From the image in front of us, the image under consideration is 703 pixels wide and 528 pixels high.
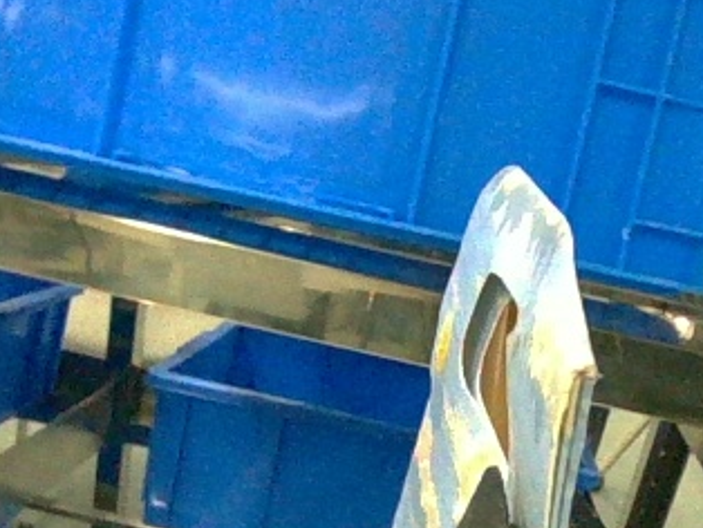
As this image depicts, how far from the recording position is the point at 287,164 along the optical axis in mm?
405

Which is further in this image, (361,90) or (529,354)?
(361,90)

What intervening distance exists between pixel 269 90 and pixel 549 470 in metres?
0.342

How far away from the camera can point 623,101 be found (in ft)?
1.277

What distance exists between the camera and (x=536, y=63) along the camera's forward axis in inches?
15.30

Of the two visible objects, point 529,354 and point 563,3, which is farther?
point 563,3

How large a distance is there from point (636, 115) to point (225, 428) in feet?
1.975

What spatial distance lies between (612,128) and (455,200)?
0.252 feet

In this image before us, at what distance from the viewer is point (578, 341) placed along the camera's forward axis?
0.085 metres

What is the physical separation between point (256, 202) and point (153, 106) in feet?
0.209

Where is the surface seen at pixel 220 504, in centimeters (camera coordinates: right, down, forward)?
(-12.9, 24.1, 90.4)

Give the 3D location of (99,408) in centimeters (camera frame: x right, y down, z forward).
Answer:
(-31.2, 18.2, 115.1)

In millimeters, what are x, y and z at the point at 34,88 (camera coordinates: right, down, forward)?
(-140, -78, 415)

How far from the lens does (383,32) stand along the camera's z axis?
0.393 m

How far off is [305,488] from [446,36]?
0.596 m

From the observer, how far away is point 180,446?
2.950ft

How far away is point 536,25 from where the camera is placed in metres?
0.386

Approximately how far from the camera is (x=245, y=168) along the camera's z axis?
408 mm

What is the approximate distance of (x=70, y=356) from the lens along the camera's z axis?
1226mm

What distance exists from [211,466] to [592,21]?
64.4 centimetres
